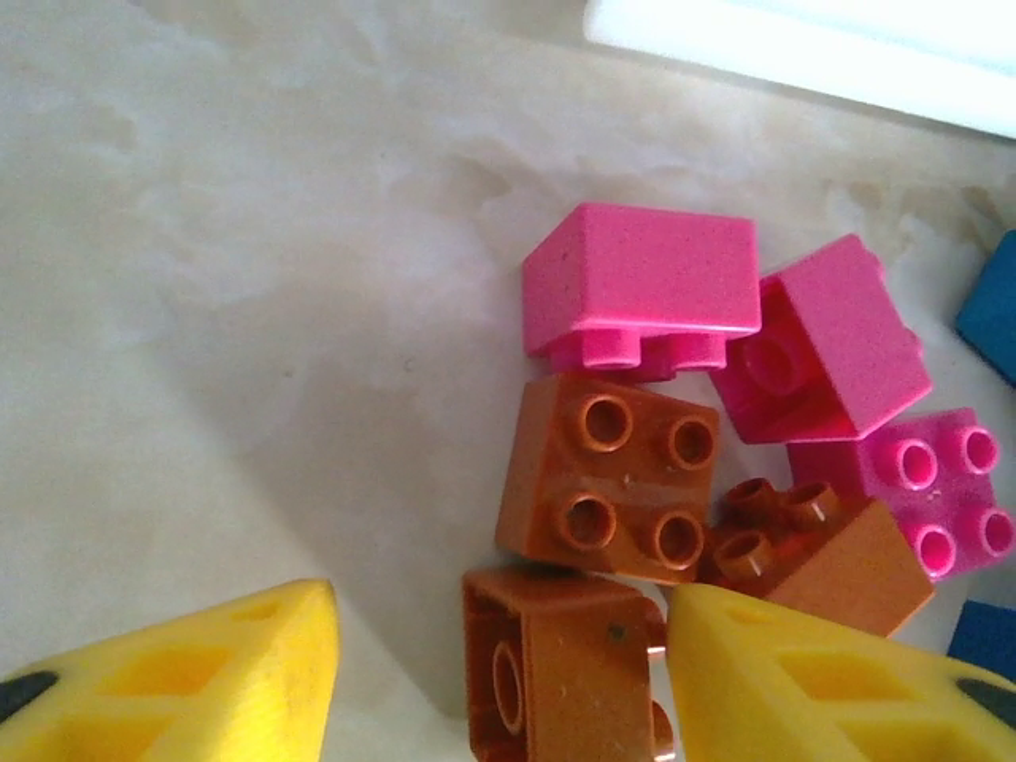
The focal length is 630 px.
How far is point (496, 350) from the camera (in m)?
0.122
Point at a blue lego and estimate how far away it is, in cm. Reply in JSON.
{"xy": [986, 321], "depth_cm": 14.2}
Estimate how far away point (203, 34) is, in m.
0.115
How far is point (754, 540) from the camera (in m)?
0.104
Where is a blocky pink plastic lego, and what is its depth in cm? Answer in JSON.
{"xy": [640, 292], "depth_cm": 9.6}
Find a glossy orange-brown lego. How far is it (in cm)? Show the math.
Pixel: (608, 483)
Edge pixels: (512, 457), (708, 497)
Span in pixels = √((708 - 512)² + (497 - 457)²) = 200 px
Physical span ≈ 3.4 cm
Distance = focal length × physical span / span in pixels = 630 × 3.4 / 200 = 10.7 cm
